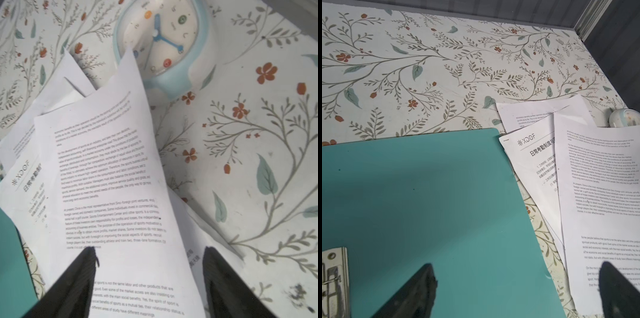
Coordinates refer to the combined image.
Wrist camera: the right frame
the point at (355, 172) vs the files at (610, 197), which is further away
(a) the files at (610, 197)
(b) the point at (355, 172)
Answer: a
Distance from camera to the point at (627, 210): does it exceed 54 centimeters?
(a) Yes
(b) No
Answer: b
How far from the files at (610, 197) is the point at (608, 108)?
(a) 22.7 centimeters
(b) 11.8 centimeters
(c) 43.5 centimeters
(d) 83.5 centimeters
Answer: a
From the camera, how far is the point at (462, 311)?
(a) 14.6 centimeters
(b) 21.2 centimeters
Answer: b
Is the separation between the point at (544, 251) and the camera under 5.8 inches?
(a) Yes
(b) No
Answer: b
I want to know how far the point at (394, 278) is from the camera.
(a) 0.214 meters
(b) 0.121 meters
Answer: a
